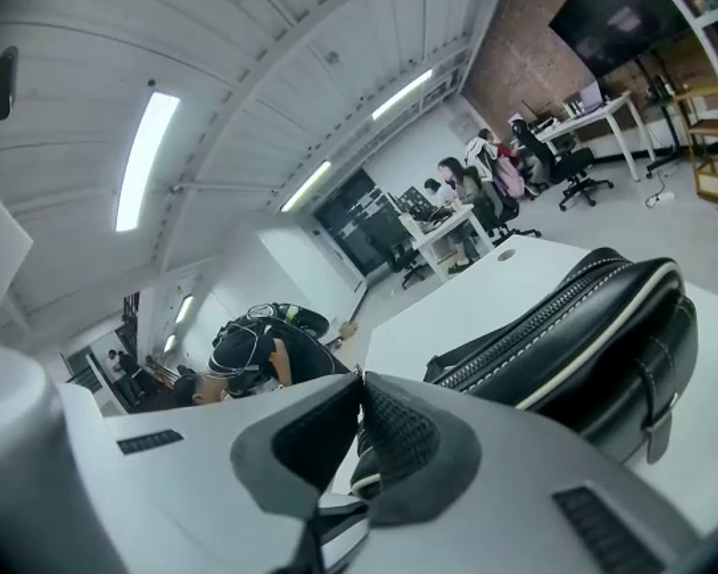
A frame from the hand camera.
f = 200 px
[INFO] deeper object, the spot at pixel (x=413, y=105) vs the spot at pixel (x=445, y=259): spot at pixel (x=413, y=105)
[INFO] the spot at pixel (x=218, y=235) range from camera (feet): 10.1
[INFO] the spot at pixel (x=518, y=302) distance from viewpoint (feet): 1.1
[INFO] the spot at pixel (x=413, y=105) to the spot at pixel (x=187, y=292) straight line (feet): 20.1
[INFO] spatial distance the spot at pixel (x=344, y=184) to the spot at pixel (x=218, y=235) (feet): 9.3
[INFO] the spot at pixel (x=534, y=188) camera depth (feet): 7.4
